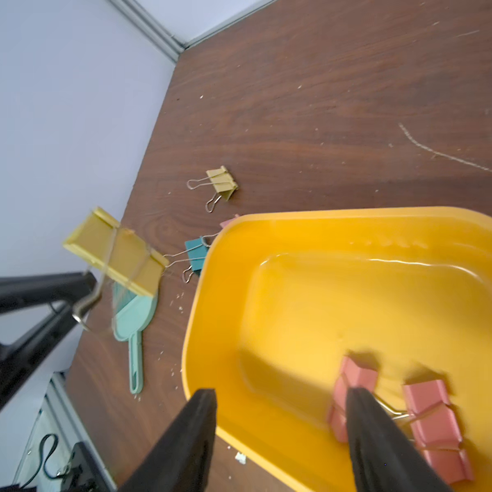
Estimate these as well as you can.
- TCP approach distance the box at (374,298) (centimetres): 12.5
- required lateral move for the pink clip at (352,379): right
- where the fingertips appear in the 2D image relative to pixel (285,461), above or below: above
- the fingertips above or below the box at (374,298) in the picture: below
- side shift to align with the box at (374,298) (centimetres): right 8.7
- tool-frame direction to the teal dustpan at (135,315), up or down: down
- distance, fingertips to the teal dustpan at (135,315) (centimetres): 40.9
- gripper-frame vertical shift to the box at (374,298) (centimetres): down 4.8
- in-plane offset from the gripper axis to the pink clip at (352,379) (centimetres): right 6.4, then down 8.8
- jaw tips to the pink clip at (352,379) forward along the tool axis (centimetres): 8.3
